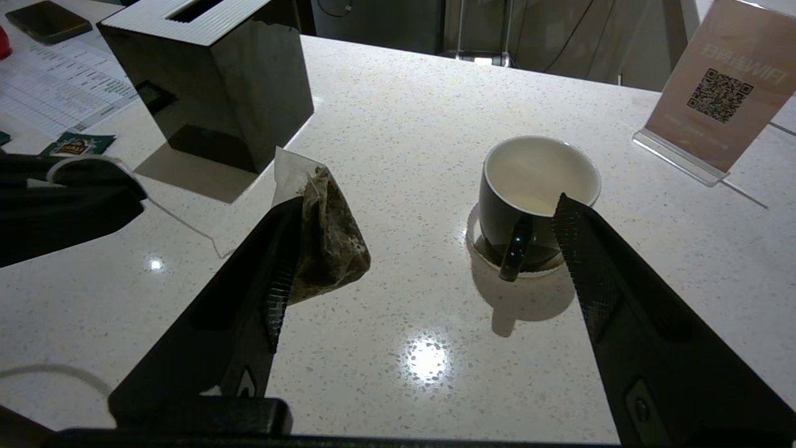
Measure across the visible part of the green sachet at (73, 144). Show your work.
Real size ~ 8.0 cm
Opposite edges: (50, 144), (111, 144)
Size in pixels = 111 - 50 = 61 px
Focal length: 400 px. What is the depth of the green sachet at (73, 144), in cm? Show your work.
Distance = focal length * real size / size in pixels = 400 * 8.0 / 61 = 52.5 cm
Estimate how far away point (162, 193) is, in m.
0.448
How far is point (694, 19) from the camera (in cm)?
65.8
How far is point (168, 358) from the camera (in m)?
0.070
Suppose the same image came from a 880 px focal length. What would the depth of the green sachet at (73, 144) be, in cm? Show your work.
Distance = focal length * real size / size in pixels = 880 * 8.0 / 61 = 115.4 cm
